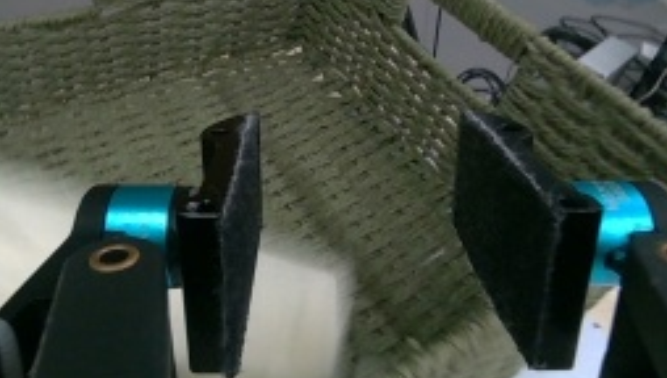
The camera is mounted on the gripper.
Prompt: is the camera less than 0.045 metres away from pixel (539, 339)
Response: no

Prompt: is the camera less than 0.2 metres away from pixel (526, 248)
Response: yes

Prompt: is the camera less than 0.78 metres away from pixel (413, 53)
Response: yes

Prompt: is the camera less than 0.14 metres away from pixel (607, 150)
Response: no

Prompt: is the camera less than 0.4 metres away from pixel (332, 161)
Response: yes

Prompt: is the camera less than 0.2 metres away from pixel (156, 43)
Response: no

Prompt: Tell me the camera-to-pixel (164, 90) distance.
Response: 0.350 metres

